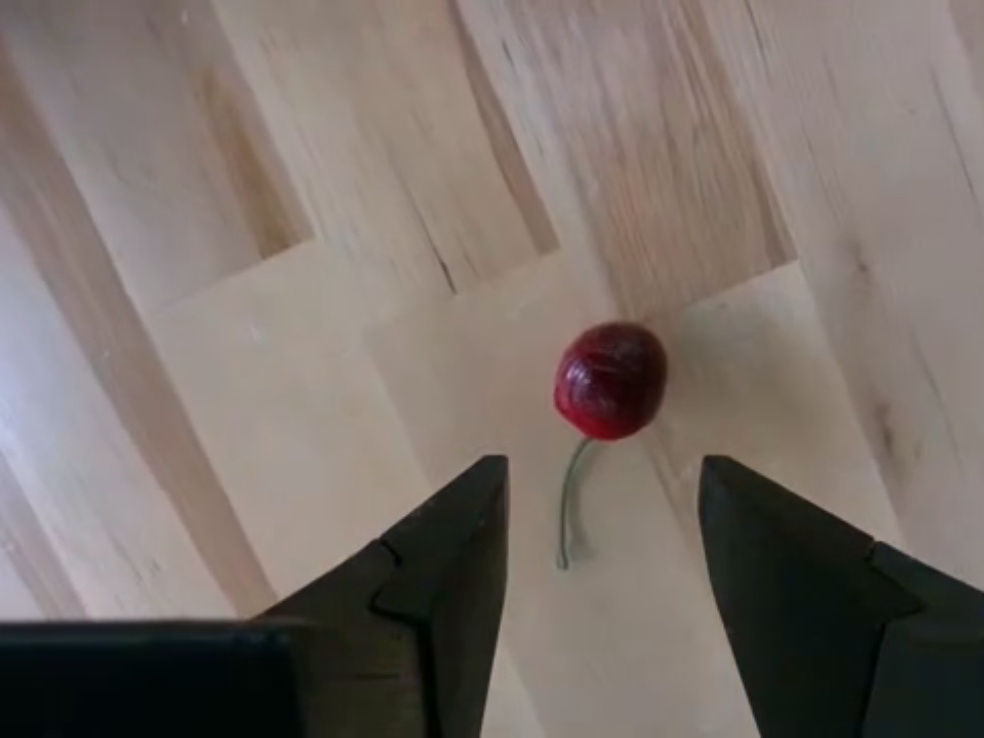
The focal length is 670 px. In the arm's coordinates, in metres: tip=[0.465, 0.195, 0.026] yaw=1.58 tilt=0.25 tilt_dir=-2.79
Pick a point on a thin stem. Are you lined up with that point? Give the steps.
Thin stem: at (566, 482)
Spot straight below the gripper: (617, 445)
Error right in the image ≈ -0.010 m
Error up in the image ≈ -0.009 m
Image right, in the arm's axes = (cos(yaw), sin(yaw)) = (cos(1.58), sin(1.58)) = (-0.009, 1.000)
Image up, in the arm's axes = (-sin(yaw), cos(yaw)) = (-1.000, -0.009)
Move = error right × image right + error up × image up = -0.010 × (-0.009, 1.000) + (-0.009) × (-1.000, -0.009) = (0.009, -0.010) m
Target = tip + move = (0.465, 0.195) + (0.009, -0.010) = (0.474, 0.185) m
Distance to move = √(0.009² + (-0.010)²) = 0.013 m
Lined up (within 0.02 m)? 0.013 < 0.02, so yes
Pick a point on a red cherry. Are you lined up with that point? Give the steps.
Red cherry: at (613, 365)
Spot straight below the gripper: (617, 445)
Error right in the image ≈ -0.001 m
Error up in the image ≈ 0.019 m
Image right, in the arm's axes = (cos(yaw), sin(yaw)) = (cos(1.58), sin(1.58)) = (-0.009, 1.000)
Image up, in the arm's axes = (-sin(yaw), cos(yaw)) = (-1.000, -0.009)
Move = error right × image right + error up × image up = -0.001 × (-0.009, 1.000) + 0.019 × (-1.000, -0.009) = (-0.019, -0.001) m
Target = tip + move = (0.465, 0.195) + (-0.019, -0.001) = (0.446, 0.194) m
Distance to move = √((-0.019)² + (-0.001)²) = 0.019 m
Lined up (within 0.02 m)? 0.019 < 0.02, so yes
